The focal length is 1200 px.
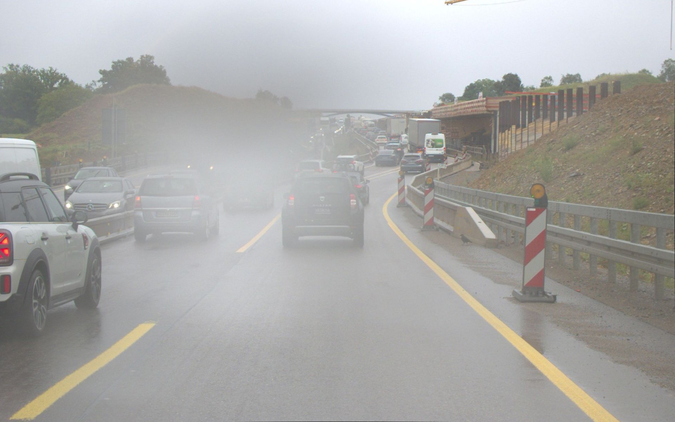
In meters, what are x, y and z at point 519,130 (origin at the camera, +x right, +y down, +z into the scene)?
(2.36, -0.97, 15.41)

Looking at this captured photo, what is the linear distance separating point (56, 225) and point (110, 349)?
1.22 metres

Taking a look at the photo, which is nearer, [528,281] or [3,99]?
[3,99]

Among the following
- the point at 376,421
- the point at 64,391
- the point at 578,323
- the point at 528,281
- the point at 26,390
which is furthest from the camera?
the point at 528,281

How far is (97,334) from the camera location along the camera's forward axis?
10803 millimetres

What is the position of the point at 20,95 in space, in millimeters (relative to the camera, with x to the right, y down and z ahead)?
(-2792, -982, 10692)

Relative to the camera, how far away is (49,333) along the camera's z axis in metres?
10.7

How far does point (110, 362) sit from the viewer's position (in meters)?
10.5

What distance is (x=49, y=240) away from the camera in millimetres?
11993

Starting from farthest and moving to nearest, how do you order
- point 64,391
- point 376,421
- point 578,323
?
1. point 578,323
2. point 64,391
3. point 376,421

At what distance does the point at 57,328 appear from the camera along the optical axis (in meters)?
10.8

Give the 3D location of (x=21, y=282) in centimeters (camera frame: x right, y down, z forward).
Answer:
(-279, 67, 1073)

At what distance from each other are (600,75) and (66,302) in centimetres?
768

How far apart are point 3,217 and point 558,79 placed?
7.59 metres

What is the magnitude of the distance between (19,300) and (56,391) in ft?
6.49

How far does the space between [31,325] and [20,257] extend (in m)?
0.65

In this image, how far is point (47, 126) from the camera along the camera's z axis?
10.8 m

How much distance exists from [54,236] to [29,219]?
11.9 inches

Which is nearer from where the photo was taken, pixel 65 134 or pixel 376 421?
pixel 376 421

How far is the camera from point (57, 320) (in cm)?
1070

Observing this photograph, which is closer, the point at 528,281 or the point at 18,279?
the point at 18,279

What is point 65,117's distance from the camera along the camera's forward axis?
10772mm

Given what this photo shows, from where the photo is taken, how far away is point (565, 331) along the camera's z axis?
1527 cm
